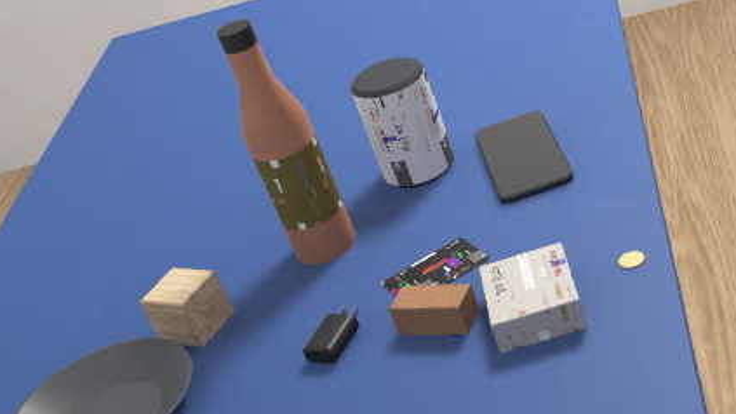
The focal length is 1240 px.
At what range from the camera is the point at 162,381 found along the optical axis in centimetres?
107.8

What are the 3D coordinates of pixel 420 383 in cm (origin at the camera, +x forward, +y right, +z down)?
(96.8, 4.0, 13.8)

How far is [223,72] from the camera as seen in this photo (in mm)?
1655

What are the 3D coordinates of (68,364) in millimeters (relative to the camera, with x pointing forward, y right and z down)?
(1121, -262, 139)

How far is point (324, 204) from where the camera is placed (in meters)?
1.144

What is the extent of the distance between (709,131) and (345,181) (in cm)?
176.9

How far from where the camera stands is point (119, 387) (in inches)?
43.29

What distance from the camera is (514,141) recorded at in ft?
4.028

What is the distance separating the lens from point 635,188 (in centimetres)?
109.9

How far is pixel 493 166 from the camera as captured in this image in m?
1.201

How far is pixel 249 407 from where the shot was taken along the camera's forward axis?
101.7 centimetres
